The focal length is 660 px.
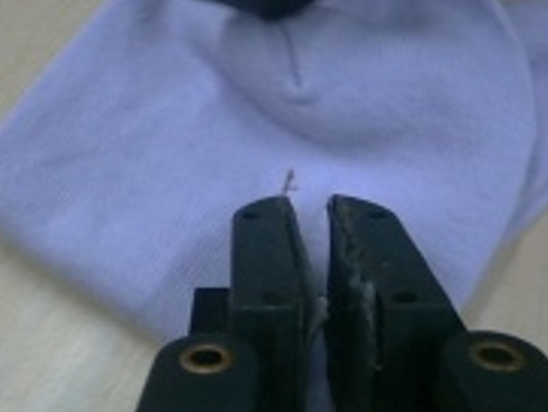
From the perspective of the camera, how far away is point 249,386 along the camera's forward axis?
61mm

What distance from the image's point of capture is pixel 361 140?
110 millimetres

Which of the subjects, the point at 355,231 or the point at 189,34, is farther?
the point at 189,34

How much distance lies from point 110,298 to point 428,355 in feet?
0.172

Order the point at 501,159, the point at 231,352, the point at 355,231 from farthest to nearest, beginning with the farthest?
the point at 501,159 > the point at 355,231 > the point at 231,352

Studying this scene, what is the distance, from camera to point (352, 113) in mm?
109

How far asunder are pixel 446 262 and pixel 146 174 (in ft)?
0.164

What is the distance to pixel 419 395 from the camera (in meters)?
0.072

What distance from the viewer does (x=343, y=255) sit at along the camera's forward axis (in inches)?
3.44

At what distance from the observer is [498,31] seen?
12.0cm

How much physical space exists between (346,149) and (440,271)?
0.025 metres

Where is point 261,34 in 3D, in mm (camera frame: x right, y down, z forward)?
(-2, -29, 110)

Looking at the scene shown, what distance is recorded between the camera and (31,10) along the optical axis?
148mm

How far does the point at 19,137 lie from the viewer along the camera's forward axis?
0.359 ft

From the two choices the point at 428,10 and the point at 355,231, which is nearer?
the point at 355,231

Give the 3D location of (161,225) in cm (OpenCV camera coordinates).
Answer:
(-1.8, 0.3, 10.4)

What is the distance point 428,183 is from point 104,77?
5.9 centimetres

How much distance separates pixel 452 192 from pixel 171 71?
0.172ft

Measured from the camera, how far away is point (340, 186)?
107mm

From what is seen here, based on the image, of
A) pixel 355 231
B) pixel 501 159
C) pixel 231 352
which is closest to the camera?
pixel 231 352

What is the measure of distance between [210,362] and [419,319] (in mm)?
23

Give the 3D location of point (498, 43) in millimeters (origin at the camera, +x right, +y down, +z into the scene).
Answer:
(40, -29, 119)

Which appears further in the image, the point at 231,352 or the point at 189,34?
the point at 189,34
